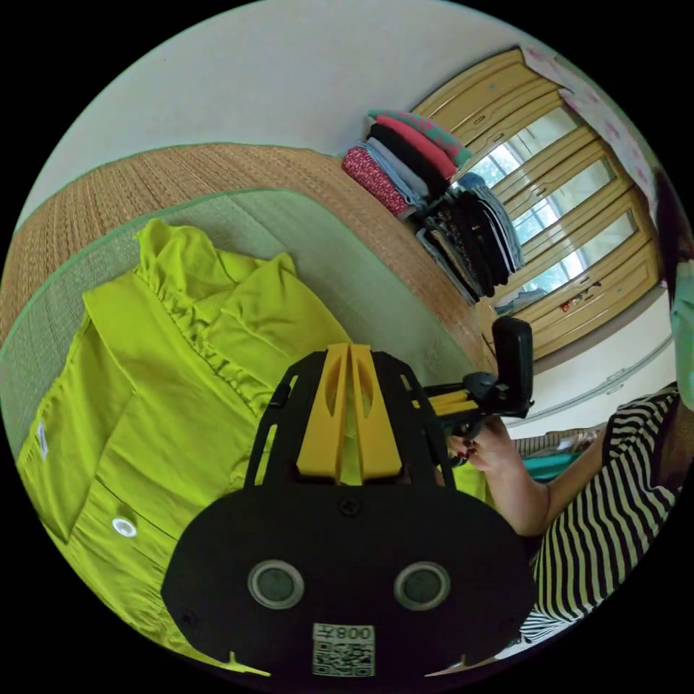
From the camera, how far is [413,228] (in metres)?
0.674

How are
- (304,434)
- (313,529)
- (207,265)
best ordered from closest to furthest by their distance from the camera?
(313,529), (304,434), (207,265)

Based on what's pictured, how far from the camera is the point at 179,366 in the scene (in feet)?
0.384

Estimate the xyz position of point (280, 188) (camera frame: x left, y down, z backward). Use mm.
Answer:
(129, -311, -294)

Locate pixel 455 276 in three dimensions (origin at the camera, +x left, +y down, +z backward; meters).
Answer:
(-0.392, -0.284, -0.657)

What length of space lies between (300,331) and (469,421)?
182mm

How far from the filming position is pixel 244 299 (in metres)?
0.158

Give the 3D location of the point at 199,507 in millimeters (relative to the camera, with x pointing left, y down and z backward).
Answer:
(98, 101, -88)

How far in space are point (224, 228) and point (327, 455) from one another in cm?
26.7

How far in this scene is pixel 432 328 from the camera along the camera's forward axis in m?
0.388

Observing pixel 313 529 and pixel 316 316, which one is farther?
pixel 316 316

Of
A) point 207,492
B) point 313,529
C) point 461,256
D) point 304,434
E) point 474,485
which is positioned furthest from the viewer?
point 461,256

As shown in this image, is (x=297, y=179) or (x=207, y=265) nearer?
(x=207, y=265)

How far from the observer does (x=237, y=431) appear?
128mm

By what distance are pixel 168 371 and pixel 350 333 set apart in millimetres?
193

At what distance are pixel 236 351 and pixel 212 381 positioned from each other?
2.9cm

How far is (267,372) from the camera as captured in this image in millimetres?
144

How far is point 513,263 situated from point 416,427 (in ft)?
2.727

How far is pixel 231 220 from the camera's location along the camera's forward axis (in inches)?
7.90

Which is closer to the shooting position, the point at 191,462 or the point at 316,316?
the point at 191,462

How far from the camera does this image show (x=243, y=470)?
0.118 metres

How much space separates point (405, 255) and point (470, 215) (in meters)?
0.352

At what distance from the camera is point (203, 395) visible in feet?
0.403
